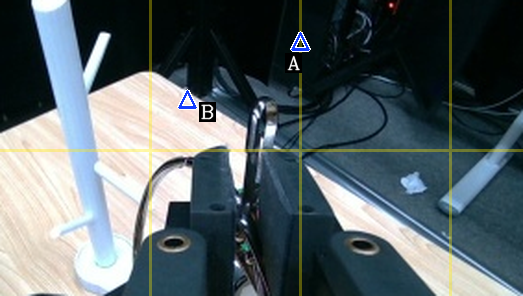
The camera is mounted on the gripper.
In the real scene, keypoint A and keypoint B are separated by 1094 mm, point to point.
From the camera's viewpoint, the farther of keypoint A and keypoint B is keypoint A.
